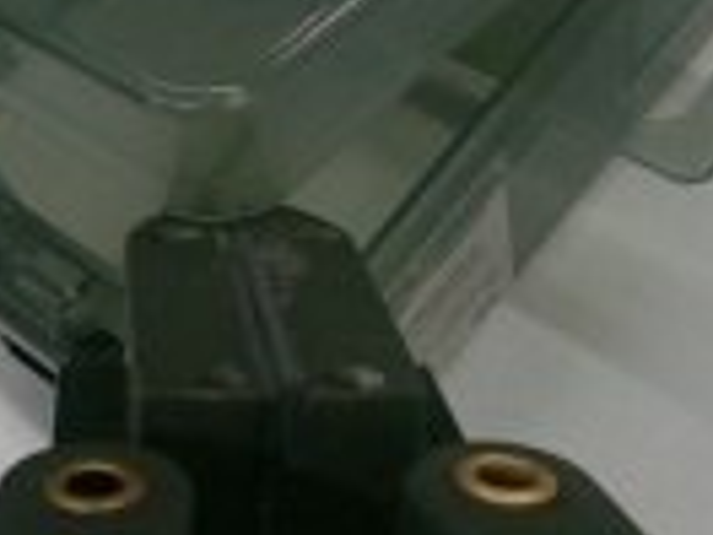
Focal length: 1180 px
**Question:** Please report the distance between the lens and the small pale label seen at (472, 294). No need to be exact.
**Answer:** approx. 149mm

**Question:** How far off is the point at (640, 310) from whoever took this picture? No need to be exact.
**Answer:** approx. 158mm

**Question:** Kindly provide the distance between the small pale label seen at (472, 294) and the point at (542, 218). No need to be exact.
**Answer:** approx. 16mm

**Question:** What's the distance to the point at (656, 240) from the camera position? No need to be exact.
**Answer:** approx. 163mm

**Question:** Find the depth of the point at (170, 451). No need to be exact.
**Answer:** approx. 79mm

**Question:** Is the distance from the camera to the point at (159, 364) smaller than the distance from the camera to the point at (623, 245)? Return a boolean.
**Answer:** true

